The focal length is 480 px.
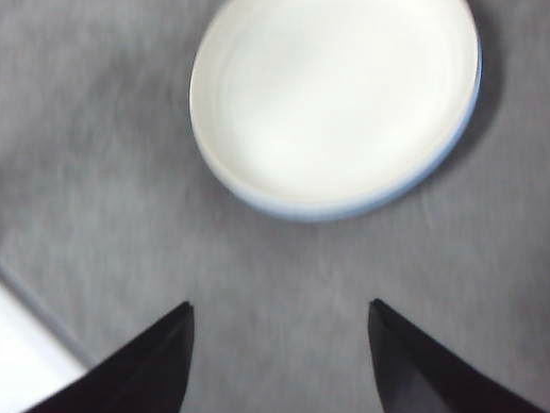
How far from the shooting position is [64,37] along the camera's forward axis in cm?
51.7

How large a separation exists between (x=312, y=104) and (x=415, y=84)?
0.075m

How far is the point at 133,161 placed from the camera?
1.385 ft

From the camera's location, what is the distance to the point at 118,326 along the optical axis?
37.6 centimetres

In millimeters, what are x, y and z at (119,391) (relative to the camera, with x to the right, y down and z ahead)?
(-26, 31, 81)

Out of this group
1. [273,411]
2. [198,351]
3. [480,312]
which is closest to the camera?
[480,312]

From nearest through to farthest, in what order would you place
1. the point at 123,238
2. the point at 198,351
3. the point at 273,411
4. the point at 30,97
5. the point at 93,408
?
the point at 93,408
the point at 273,411
the point at 198,351
the point at 123,238
the point at 30,97

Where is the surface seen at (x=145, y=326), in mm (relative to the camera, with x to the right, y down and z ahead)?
(-98, 91, 366)

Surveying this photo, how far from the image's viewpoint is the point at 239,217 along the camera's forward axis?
36.3 cm

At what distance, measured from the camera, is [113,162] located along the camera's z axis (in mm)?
431

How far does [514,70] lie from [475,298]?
14.9 centimetres

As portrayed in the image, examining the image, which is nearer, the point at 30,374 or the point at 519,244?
the point at 519,244

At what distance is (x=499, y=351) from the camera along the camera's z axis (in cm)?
26.4

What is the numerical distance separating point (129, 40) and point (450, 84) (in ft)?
1.036

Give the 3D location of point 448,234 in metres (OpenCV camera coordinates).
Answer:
(0.106, 0.017, 0.294)

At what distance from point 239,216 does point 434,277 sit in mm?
147

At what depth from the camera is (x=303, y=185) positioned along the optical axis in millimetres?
335

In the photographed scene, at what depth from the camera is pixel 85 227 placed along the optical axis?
0.422 meters

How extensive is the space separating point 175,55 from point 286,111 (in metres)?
0.143

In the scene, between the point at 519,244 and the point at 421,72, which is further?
the point at 421,72

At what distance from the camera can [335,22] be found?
0.368 meters

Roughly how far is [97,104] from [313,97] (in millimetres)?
226

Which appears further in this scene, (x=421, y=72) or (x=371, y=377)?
(x=421, y=72)
